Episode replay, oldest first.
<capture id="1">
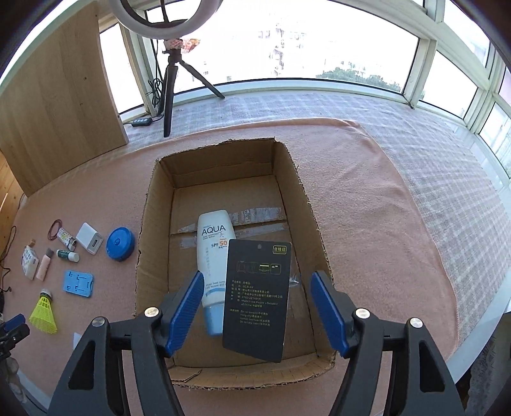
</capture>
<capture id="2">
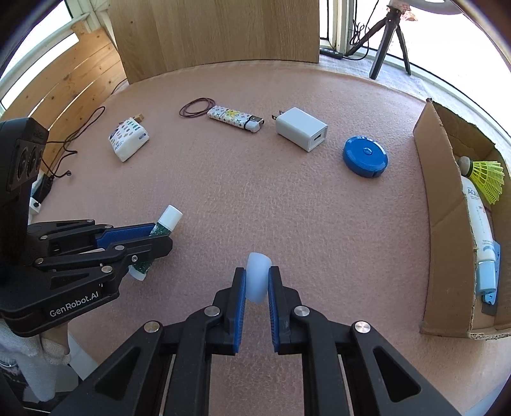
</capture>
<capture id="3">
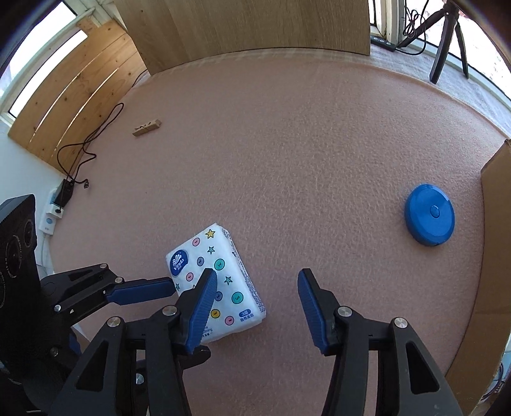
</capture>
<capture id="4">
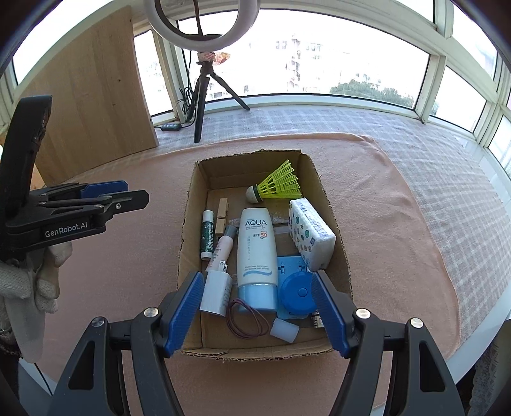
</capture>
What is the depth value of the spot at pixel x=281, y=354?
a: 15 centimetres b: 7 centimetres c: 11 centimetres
a: 15 centimetres
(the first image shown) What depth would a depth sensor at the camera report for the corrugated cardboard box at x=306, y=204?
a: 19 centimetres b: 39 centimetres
a: 19 centimetres
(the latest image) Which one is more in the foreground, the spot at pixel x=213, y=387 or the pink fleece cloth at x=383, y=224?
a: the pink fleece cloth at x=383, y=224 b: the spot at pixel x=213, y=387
b: the spot at pixel x=213, y=387
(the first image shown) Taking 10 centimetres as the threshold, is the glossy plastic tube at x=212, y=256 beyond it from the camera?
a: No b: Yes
b: Yes
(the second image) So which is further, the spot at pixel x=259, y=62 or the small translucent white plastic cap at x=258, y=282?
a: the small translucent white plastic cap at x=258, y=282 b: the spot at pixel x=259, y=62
b: the spot at pixel x=259, y=62
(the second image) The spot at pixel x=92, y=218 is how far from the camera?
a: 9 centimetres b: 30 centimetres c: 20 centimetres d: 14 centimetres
c: 20 centimetres
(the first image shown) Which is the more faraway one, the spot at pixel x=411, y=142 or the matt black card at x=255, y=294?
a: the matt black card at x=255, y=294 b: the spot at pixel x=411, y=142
b: the spot at pixel x=411, y=142
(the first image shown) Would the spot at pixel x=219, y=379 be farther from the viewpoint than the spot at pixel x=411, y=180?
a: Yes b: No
b: No
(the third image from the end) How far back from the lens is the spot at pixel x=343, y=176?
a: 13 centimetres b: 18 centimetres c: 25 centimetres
b: 18 centimetres
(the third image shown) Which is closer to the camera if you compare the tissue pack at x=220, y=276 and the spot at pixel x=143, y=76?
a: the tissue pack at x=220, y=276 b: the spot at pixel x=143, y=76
a: the tissue pack at x=220, y=276
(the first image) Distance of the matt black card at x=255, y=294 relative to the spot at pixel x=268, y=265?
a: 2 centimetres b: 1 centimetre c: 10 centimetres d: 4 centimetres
a: 2 centimetres
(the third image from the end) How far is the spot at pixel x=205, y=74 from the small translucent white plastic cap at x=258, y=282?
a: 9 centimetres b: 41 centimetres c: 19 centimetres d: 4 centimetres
b: 41 centimetres
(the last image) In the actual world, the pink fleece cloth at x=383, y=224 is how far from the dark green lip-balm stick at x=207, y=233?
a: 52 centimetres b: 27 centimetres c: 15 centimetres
b: 27 centimetres
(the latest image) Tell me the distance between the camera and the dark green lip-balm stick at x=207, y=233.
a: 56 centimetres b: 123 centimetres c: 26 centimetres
c: 26 centimetres
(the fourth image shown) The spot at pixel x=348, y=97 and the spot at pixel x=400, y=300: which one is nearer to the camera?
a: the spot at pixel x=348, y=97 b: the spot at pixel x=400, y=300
b: the spot at pixel x=400, y=300
